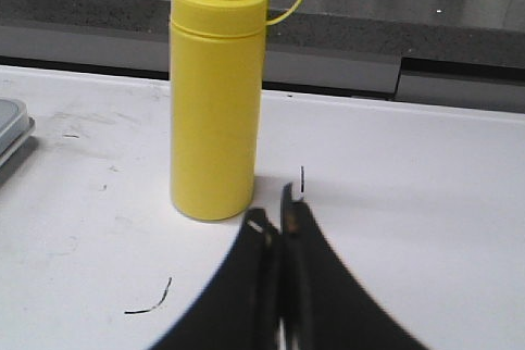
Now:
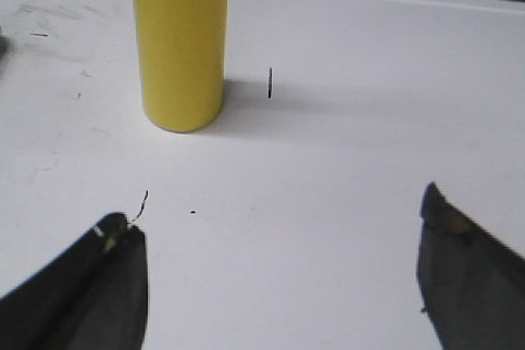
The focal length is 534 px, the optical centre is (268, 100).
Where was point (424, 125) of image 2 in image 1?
[472, 222]
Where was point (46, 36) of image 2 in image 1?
[77, 137]
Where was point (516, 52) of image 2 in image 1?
out of view
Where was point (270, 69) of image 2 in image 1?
[301, 167]
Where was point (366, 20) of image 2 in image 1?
[397, 128]
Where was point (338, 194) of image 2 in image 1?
[385, 286]
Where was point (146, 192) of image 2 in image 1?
[169, 279]
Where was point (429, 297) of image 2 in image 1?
on the gripper
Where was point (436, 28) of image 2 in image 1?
[469, 137]
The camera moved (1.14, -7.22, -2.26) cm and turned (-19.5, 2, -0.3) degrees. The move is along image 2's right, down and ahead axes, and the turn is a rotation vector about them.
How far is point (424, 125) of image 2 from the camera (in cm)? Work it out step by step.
Same point in image 1: (472, 222)
Lens distortion: small
Without the rotation = (472, 222) rotated by (19.5, -2, 0.3) degrees = (447, 39)
Shift in y = 39 − 125 = -86 px
Pixels from centre = 39 − 100 = -61 px
Depth = (focal length × move down − pixels from centre × move ahead) / shift = (534 × (-7.22) − (-61) × (-2.26)) / (-86) = (-3855.48 − 137.86) / (-86) = -3993.34 / (-86) = 46.4 cm
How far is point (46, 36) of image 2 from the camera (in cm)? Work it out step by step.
Same point in image 1: (77, 137)
Lens distortion: small
Without the rotation = (77, 137) rotated by (19.5, -2, 0.3) degrees = (48, -50)
Shift in y = -50 − 36 = -86 px
Pixels from centre = -50 − 100 = -150 px
Depth = (focal length × move down − pixels from centre × move ahead) / shift = (534 × (-7.22) − (-150) × (-2.26)) / (-86) = (-3855.48 − 339) / (-86) = -4194.48 / (-86) = 48.8 cm
